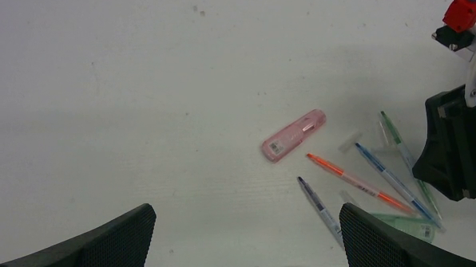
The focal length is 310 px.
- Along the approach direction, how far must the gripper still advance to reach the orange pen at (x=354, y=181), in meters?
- 0.150 m
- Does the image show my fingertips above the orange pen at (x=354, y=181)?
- no
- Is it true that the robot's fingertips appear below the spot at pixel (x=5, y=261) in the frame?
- no
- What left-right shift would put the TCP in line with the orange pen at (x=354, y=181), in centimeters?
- right 11.7 cm
